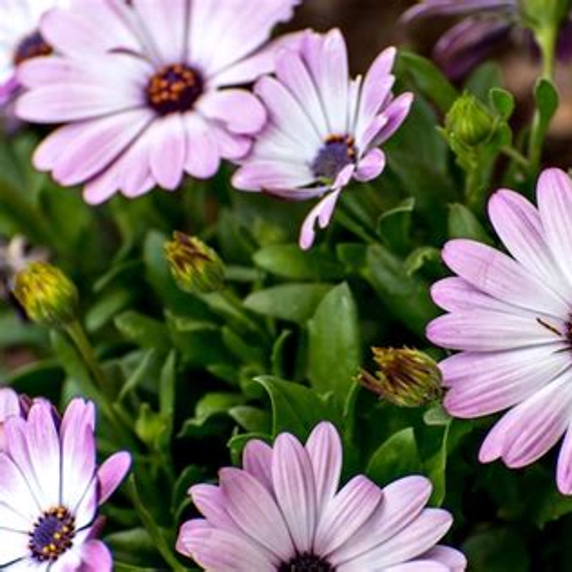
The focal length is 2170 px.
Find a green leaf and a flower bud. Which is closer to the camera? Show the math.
Green leaf: at (333, 344), depth ~ 43.4 cm
Flower bud: at (404, 377), depth ~ 38.6 cm
Comparison: 38.6 < 43.4
Closer: flower bud
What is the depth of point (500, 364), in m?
0.393
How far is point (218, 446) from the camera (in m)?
0.471
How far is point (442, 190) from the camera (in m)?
0.461
